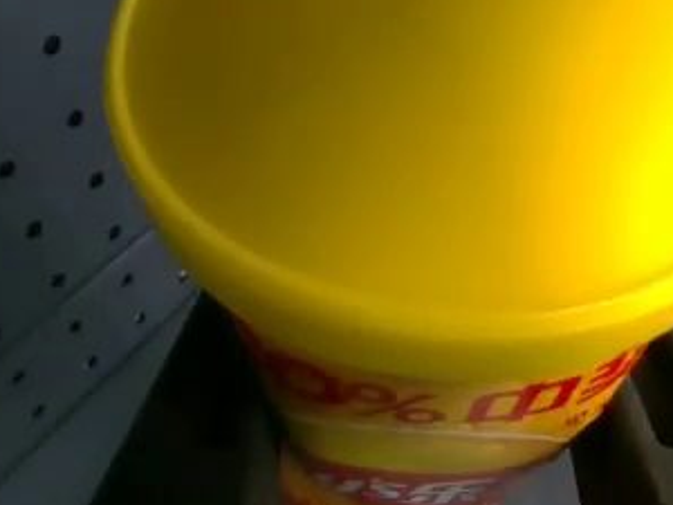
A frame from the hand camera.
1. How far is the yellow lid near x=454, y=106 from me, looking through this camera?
The yellow lid near x=454, y=106 sits about 63 millimetres away.
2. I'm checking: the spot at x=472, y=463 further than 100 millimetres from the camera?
no
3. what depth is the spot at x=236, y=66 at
I'd estimate 66 millimetres.
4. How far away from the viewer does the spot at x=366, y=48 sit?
About 66 millimetres from the camera.
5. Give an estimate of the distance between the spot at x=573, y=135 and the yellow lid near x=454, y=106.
About 11 millimetres, straight-line.
